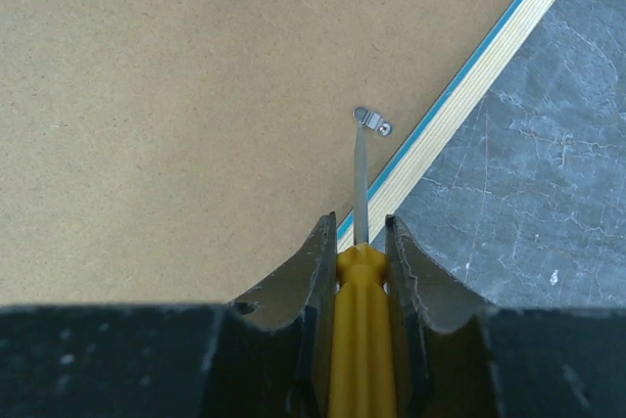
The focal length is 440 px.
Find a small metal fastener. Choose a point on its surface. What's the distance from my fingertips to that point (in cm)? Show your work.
Where the fingertips would meet: at (363, 226), depth ~ 15.0 cm
Small metal fastener: at (366, 115), depth ~ 21.9 cm
Ahead = object depth - fingertip depth = 21.9 - 15.0 = 6.9 cm
Right of the fingertips ~ 0.0 cm
Down from the fingertips ~ -4.7 cm
Distance = sqrt(ahead**2 + right**2 + down**2) = sqrt(6.9**2 + 0.0**2 + (-4.7)**2) = 8.3 cm
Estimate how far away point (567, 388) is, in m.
0.030
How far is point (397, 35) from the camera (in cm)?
22.0
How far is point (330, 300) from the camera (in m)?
0.079
